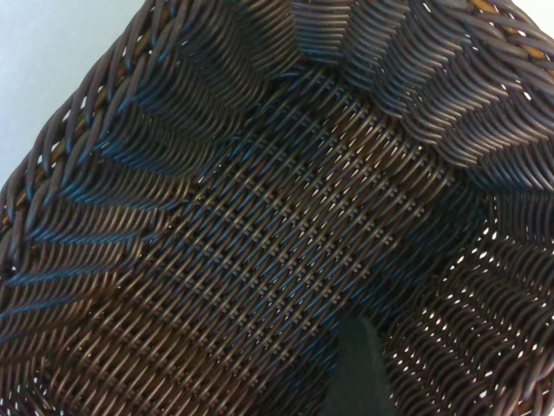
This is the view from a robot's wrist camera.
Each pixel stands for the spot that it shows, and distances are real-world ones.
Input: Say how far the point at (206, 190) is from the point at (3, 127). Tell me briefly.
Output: Roughly 11.4 centimetres in a straight line.
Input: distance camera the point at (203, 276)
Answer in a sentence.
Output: Its depth is about 25.5 centimetres.
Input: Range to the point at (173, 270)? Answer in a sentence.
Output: I'd say 25.4 centimetres.
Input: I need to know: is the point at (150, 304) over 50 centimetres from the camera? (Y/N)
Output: N
